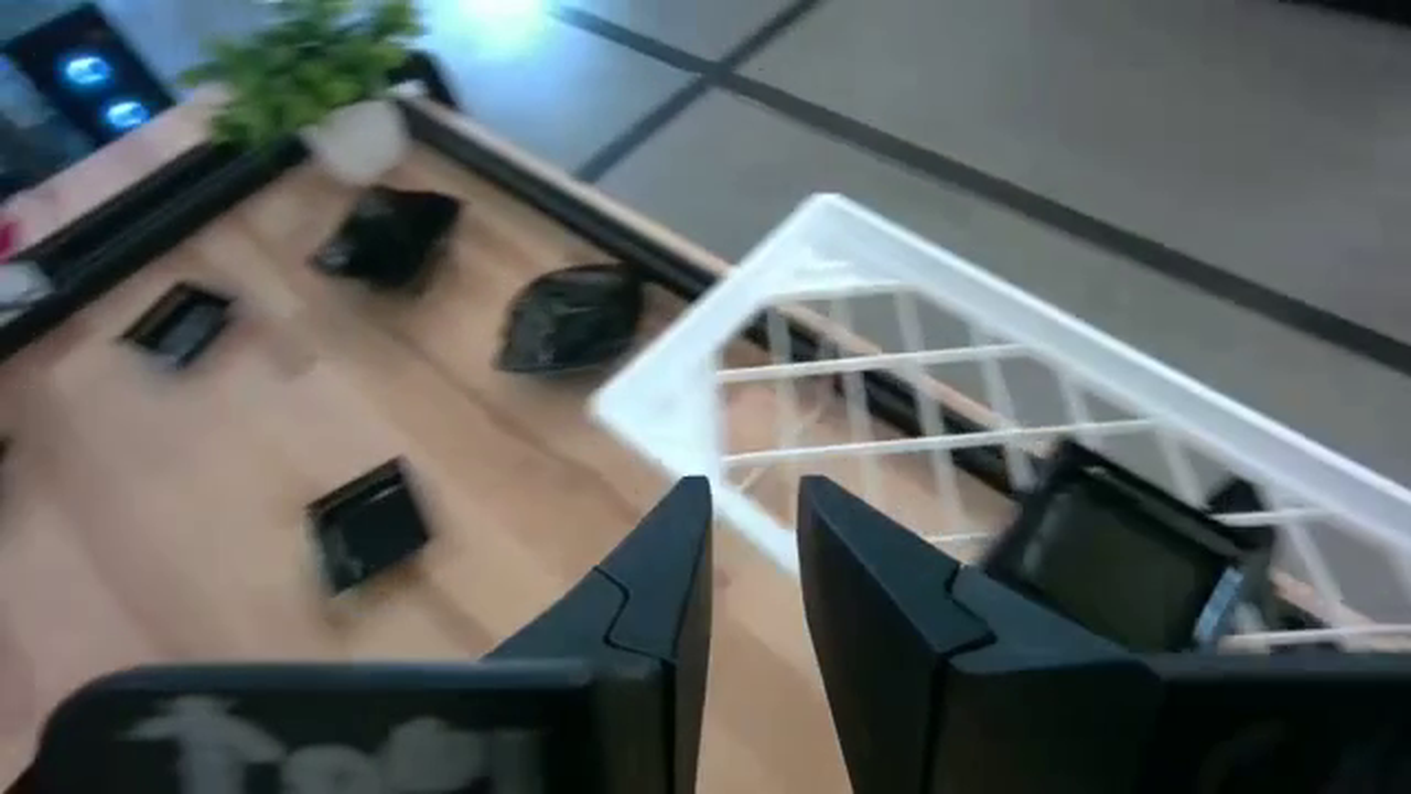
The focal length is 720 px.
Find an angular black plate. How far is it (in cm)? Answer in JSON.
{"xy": [184, 320], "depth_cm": 50.8}
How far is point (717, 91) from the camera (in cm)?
200.7
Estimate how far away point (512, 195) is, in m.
0.553
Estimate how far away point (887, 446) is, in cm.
39.6
